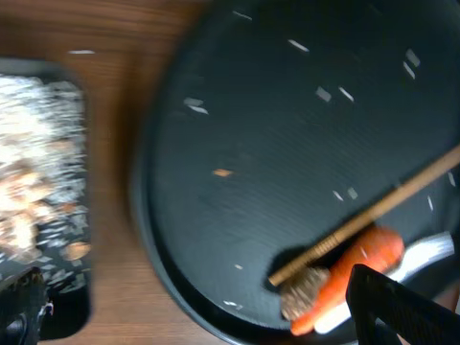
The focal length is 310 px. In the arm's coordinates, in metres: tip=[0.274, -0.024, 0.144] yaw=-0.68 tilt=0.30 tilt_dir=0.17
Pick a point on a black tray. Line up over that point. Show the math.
Black tray: at (222, 224)
Where the gripper would land: (158, 172)
Offset right in the picture ~ 0.054 m
Offset up in the picture ~ -0.049 m
Picture right, in the arm's axes = (cos(yaw), sin(yaw)) = (cos(-0.68), sin(-0.68)) = (0.778, -0.629)
Picture up, in the arm's axes = (-sin(yaw), cos(yaw)) = (0.629, 0.778)
Move = offset right * picture right + offset up * picture up = 0.054 * (0.778, -0.629) + (-0.049) * (0.629, 0.778) = (0.011, -0.072) m
New position = tip + move = (0.274, -0.024) + (0.011, -0.072) = (0.285, -0.096) m
Length of the move = sqrt(0.011**2 + (-0.072)**2) = 0.073 m
Lined up to begin with (within 0.02 m)? 0.073 >= 0.02, so no
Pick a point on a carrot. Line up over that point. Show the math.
Carrot: at (376, 250)
Where the gripper would land: (158, 172)
Offset right in the picture ~ 0.192 m
Offset up in the picture ~ -0.076 m
Picture right, in the arm's axes = (cos(yaw), sin(yaw)) = (cos(-0.68), sin(-0.68)) = (0.778, -0.629)
Picture up, in the arm's axes = (-sin(yaw), cos(yaw)) = (0.629, 0.778)
Move = offset right * picture right + offset up * picture up = 0.192 * (0.778, -0.629) + (-0.076) * (0.629, 0.778) = (0.102, -0.180) m
New position = tip + move = (0.274, -0.024) + (0.102, -0.180) = (0.376, -0.204) m
Length of the move = sqrt(0.102**2 + (-0.180)**2) = 0.207 m
Lined up to begin with (within 0.02 m)? 0.207 >= 0.02, so no
